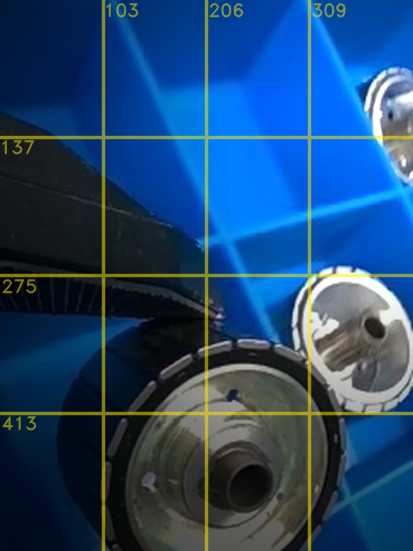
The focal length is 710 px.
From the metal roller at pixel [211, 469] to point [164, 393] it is 1.2 centimeters.
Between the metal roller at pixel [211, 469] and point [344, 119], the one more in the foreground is the metal roller at pixel [211, 469].
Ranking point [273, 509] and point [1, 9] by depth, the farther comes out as point [1, 9].
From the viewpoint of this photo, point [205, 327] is 9.5 centimeters away.
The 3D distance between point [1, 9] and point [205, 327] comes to 7.1 centimeters.
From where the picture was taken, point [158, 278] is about 8.3 centimeters away.
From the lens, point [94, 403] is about 9.0 centimeters away.
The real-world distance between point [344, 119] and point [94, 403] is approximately 10.2 centimeters.
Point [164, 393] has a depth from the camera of 8.5 centimeters.
